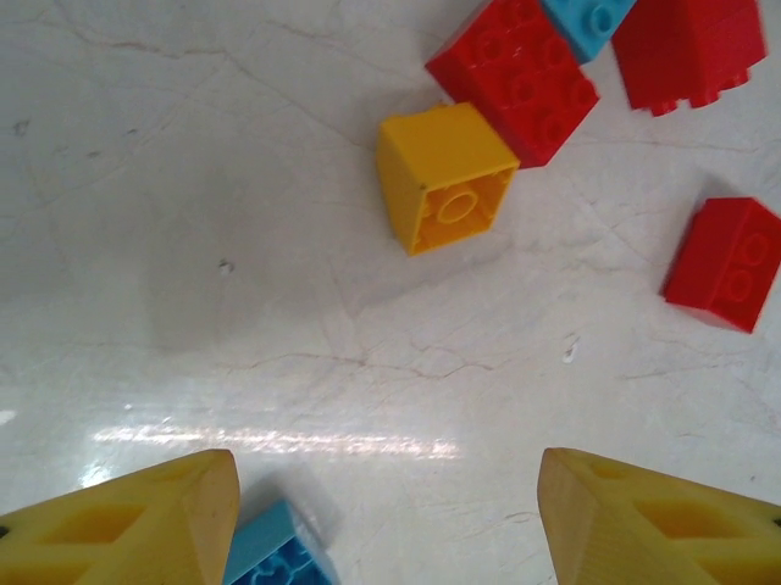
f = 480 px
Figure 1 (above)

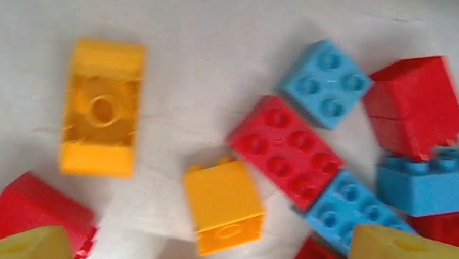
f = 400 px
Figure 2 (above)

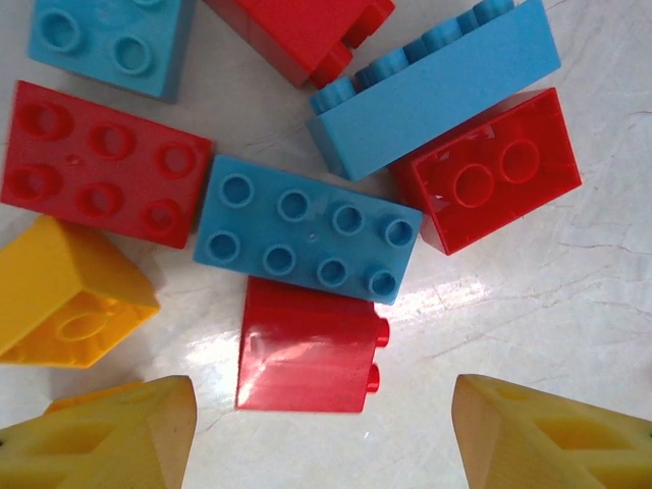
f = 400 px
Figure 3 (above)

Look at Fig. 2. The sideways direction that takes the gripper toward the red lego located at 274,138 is right.
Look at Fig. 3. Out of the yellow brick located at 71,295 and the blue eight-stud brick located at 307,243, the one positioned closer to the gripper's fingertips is the blue eight-stud brick.
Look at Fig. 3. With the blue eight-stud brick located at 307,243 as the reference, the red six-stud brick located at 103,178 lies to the left in the picture.
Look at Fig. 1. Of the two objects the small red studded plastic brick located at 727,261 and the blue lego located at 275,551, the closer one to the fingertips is the blue lego.
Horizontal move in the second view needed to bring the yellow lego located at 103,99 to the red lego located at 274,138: right.
